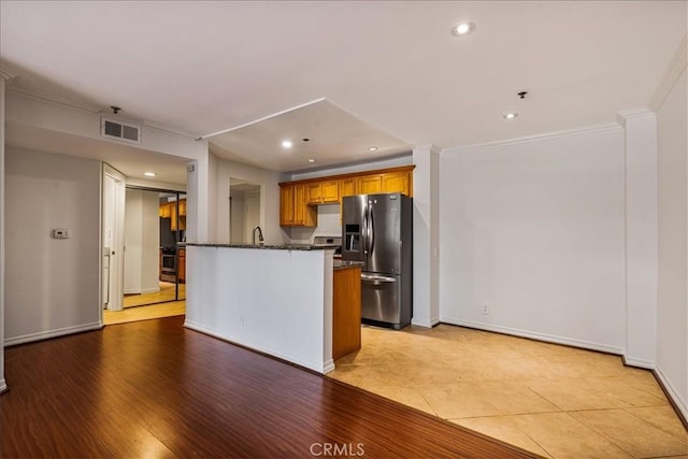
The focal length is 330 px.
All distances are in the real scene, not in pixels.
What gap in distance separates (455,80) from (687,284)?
2.20m

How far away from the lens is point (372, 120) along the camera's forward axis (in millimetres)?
3555

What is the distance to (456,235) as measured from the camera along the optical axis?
4582 millimetres

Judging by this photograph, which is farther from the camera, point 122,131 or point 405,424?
point 122,131

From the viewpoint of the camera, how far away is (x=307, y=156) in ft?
16.9

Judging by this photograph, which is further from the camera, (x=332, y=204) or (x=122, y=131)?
(x=332, y=204)

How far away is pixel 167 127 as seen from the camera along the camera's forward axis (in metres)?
3.85

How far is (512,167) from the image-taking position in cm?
415

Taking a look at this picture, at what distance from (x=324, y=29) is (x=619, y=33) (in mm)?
1810

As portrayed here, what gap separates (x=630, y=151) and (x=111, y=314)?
22.9 feet

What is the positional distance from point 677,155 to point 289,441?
3.46 m

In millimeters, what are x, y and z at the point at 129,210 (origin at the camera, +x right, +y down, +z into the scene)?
(-4195, -378, 6453)

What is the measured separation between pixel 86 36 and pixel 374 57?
185 cm

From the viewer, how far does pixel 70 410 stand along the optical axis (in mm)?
2287

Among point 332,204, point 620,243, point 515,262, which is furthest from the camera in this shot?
point 332,204

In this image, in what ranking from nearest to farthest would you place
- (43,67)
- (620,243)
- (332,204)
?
1. (43,67)
2. (620,243)
3. (332,204)

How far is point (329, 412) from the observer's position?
2314 mm

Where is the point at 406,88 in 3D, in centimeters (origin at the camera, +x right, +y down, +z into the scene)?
(53, -119, 279)

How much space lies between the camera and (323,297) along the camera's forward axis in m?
2.97

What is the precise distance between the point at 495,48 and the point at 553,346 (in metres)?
3.28

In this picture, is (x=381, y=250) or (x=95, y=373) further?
(x=381, y=250)

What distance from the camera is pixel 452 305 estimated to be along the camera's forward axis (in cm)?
462

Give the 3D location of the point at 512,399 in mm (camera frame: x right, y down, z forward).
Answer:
(1284, 1296, 2518)
